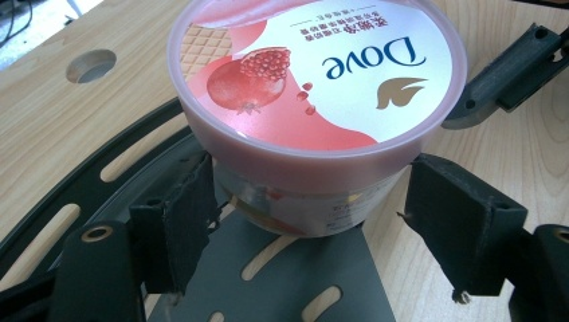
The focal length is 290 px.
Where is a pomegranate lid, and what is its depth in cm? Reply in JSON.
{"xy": [337, 75], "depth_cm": 7.6}
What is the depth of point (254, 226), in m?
0.184
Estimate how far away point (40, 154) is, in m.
0.230
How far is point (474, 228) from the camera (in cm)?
6.7
